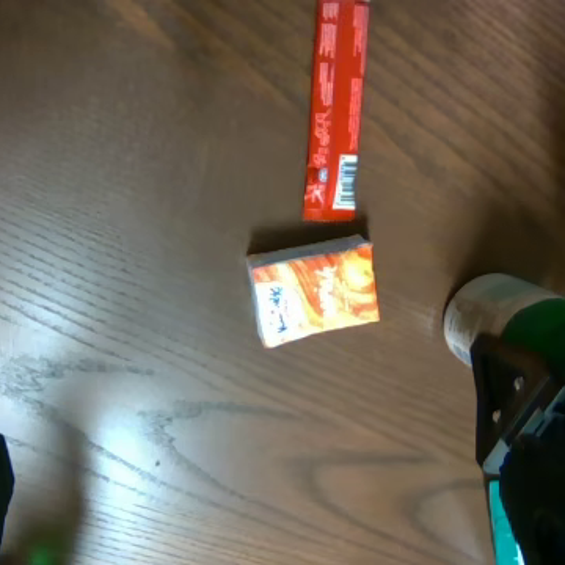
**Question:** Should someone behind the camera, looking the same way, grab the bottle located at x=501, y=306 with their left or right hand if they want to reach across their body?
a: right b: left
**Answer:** b

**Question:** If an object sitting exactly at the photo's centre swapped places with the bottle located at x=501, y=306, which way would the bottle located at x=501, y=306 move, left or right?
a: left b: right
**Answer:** a

